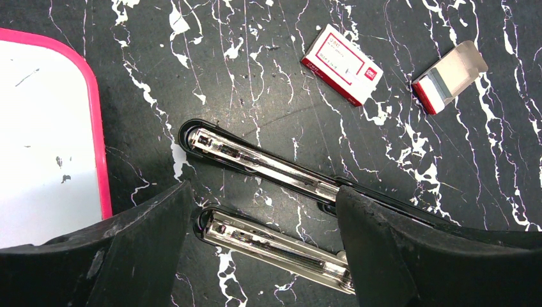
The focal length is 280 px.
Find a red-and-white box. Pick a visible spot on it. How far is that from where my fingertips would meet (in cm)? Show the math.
Where the fingertips would meet: at (261, 189), depth ≈ 14.9 cm
Red-and-white box: at (333, 59), depth ≈ 24.2 cm
Forward = object depth - fingertip depth = 24.2 - 14.9 = 9.3 cm
Right of the fingertips ≈ 6.2 cm
Down from the fingertips ≈ -10.3 cm
Straight-line distance = √(forward² + right² + down²) = √(9.3² + 6.2² + (-10.3)²) = 15.2 cm
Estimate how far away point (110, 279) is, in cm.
7.4
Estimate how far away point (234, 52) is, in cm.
23.3
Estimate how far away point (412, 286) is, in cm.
7.1
